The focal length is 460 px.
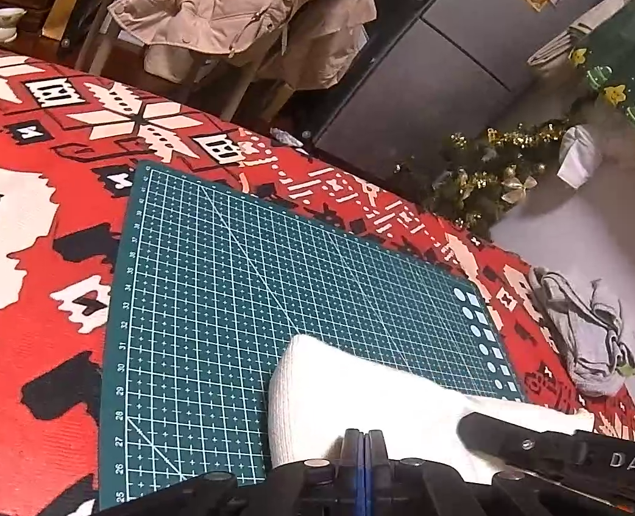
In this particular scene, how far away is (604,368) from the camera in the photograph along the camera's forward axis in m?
0.398

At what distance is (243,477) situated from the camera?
15.6 cm

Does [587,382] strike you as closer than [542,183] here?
Yes

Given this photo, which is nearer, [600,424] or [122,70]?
[600,424]

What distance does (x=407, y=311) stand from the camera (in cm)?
30.4

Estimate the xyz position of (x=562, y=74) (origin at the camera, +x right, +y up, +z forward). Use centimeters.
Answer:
(77.1, 64.4, 125.4)

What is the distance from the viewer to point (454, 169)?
149.1 centimetres

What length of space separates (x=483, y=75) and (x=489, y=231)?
0.571 metres

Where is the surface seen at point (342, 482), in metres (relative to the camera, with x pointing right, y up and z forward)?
(0.006, -0.055, 0.102)

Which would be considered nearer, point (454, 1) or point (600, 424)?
point (600, 424)

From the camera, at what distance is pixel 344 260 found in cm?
30.3

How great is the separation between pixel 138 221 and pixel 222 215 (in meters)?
0.055

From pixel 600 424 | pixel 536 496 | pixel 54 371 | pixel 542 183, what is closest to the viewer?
pixel 536 496

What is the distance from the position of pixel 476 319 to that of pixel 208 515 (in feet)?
1.037

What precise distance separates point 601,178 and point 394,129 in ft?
2.418

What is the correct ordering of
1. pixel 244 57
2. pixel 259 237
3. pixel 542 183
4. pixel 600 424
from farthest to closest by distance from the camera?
pixel 542 183
pixel 244 57
pixel 600 424
pixel 259 237

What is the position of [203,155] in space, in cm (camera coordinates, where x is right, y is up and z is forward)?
(-7.8, 7.2, 30.3)

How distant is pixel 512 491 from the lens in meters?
0.081

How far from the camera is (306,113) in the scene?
1633 millimetres

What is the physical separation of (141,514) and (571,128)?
4.864 ft

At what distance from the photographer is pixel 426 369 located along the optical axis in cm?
27.1

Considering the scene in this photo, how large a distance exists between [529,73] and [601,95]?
1.312 ft

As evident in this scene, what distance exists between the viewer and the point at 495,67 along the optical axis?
4.671 ft
